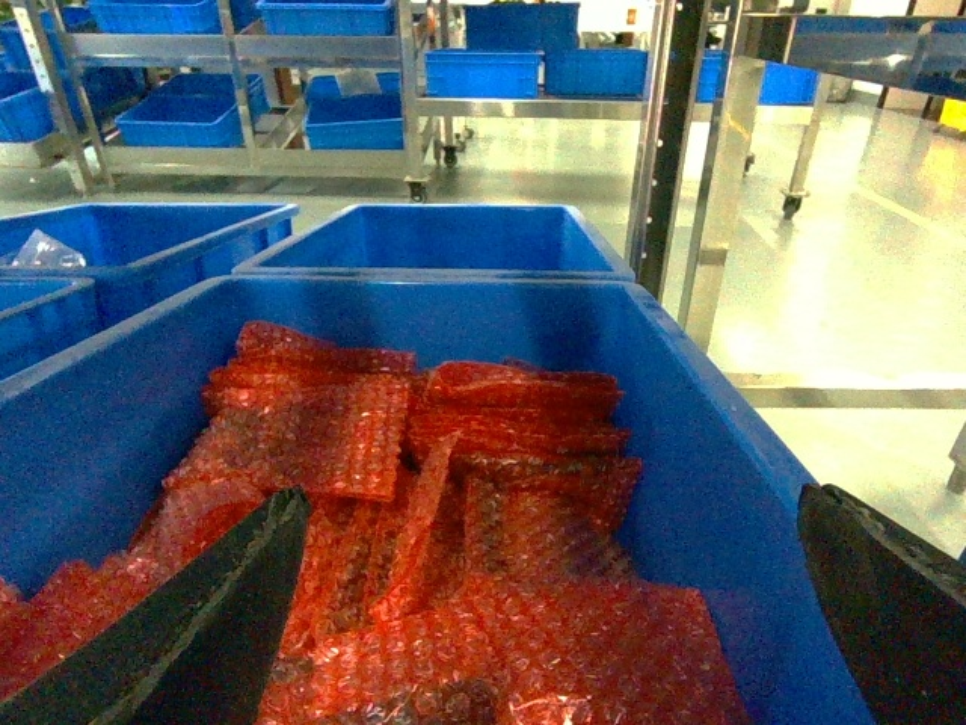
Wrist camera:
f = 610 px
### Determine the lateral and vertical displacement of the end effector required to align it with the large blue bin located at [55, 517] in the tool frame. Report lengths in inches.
Left: 8.9 inches, down: 5.4 inches.

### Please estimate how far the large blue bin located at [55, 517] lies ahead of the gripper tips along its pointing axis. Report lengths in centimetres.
14.0 centimetres.

